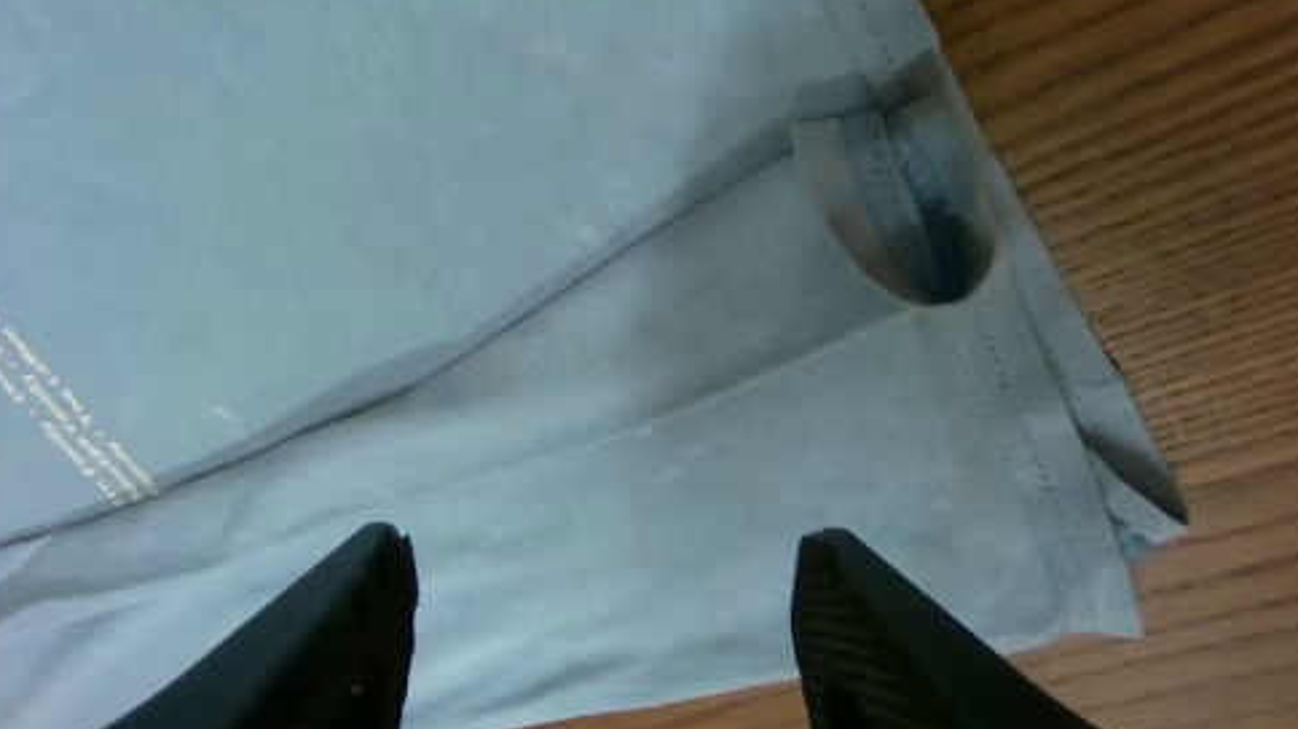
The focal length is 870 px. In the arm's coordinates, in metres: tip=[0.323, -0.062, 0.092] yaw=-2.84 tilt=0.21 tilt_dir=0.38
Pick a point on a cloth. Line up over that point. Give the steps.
Cloth: pixel (349, 100)
Spot straight below the gripper: (704, 220)
Offset right in the picture ≈ -0.079 m
Offset up in the picture ≈ 0.021 m
Picture right, in the arm's axes = (cos(yaw), sin(yaw)) = (cos(-2.84), sin(-2.84)) = (-0.955, -0.297)
Picture up, in the arm's axes = (-sin(yaw), cos(yaw)) = (0.297, -0.955)
Move = offset right * picture right + offset up * picture up = -0.079 * (-0.955, -0.297) + 0.021 * (0.297, -0.955) = (0.082, 0.003) m
New position = tip + move = (0.323, -0.062) + (0.082, 0.003) = (0.405, -0.059) m
Length of the move = sqrt(0.082^2 + 0.003^2) = 0.082 m
Lined up already (within 0.02 m)? 0.082 >= 0.02, so no
